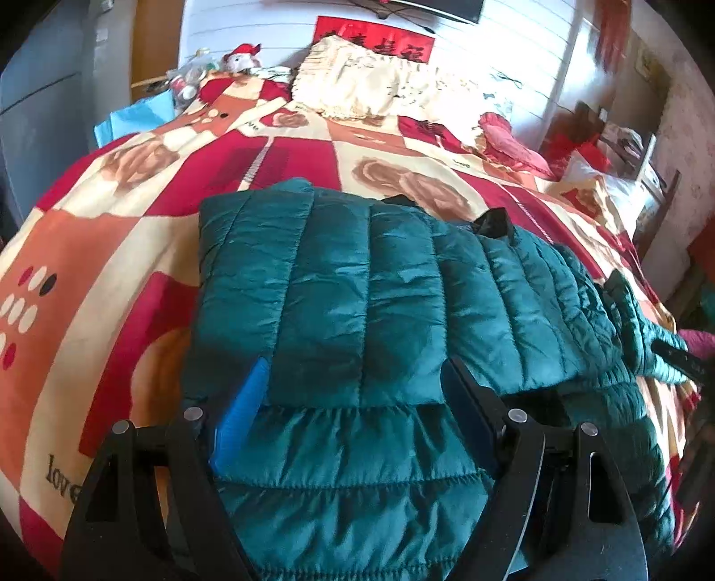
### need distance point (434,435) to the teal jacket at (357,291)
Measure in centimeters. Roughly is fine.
Straight line: 9 cm.

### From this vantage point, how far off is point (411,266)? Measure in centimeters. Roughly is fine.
Looks like 17 cm.

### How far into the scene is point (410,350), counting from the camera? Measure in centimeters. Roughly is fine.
Looks like 14 cm.

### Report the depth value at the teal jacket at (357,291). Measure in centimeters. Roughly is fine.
16 cm, roughly.

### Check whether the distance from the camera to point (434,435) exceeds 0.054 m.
Yes

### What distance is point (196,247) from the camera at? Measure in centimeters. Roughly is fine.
23 cm, roughly.

